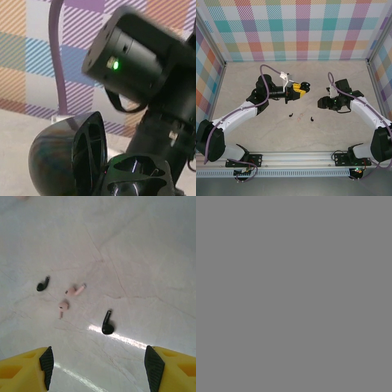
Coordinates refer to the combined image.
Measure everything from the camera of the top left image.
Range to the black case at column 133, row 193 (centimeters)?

7.5 cm

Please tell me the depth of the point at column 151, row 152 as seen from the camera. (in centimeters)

25.0 cm

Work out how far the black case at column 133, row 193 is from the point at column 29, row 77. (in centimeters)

71.7 cm

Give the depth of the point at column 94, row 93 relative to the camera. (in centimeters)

73.9 cm

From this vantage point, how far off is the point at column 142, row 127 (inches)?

10.4 in

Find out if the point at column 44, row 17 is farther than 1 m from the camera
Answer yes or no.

no

